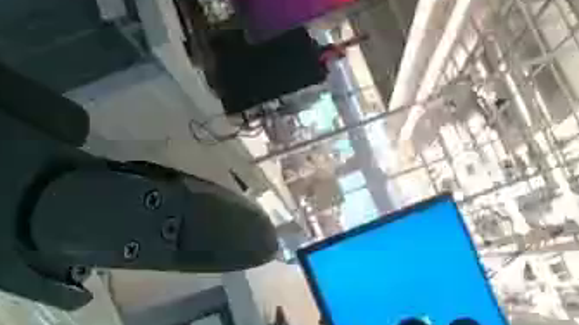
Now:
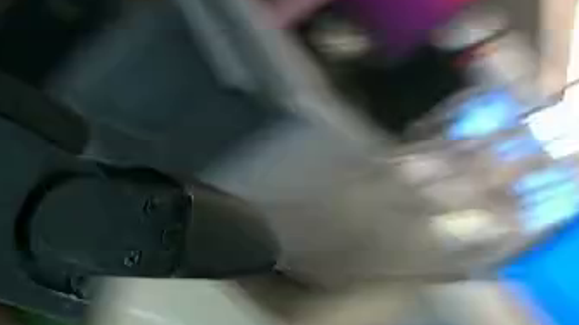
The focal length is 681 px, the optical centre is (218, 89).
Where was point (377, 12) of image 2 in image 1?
out of view
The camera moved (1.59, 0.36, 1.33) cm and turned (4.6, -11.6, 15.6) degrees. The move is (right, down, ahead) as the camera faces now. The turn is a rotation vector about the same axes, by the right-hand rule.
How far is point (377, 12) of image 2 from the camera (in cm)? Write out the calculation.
In image 1: out of view, so can't triangulate
Depth ≈ 214.8 cm
